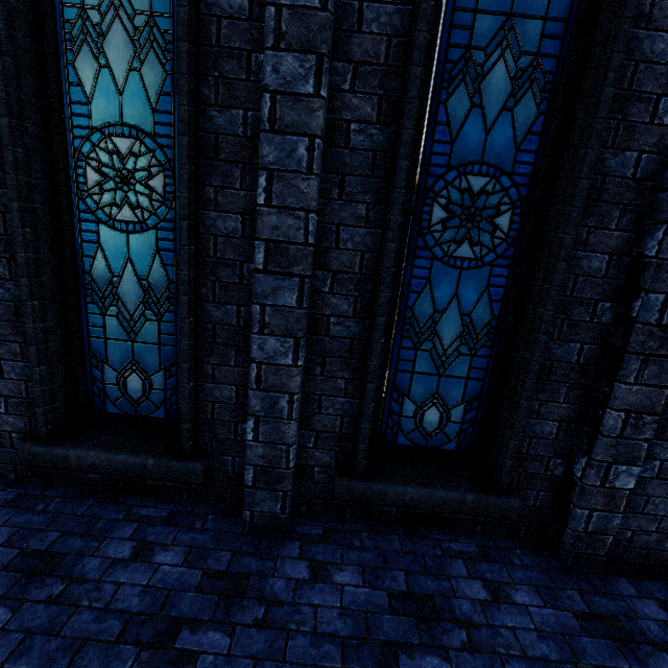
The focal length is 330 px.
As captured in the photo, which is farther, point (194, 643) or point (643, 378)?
point (643, 378)

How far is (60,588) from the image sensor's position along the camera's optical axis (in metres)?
2.48

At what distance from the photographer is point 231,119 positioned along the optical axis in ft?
8.37

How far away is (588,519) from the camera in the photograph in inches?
118

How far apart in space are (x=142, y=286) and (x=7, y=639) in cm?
262

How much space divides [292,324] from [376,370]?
0.83 m

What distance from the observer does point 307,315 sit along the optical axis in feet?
9.01

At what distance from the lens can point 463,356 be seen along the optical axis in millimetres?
3201

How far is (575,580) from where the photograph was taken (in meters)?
2.99

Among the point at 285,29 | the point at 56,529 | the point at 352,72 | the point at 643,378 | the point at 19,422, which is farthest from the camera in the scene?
the point at 19,422

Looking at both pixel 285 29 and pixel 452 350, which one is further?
pixel 452 350

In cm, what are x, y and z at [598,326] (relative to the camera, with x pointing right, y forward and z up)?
(226, 285, 7)

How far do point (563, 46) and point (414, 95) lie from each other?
131cm

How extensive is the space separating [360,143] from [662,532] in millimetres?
4394

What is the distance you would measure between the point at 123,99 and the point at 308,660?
14.5 feet

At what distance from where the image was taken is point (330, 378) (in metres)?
3.04

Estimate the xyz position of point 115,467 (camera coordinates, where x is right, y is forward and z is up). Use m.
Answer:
(-2.06, 3.14, -1.25)

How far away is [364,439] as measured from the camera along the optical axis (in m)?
3.05

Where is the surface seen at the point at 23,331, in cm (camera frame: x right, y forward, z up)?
(-281, 303, 2)

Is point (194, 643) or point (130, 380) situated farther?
point (130, 380)

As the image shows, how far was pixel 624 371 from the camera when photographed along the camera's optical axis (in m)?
2.67

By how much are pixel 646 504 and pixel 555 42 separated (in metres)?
3.98

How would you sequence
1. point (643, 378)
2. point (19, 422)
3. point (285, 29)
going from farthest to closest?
point (19, 422) > point (643, 378) > point (285, 29)
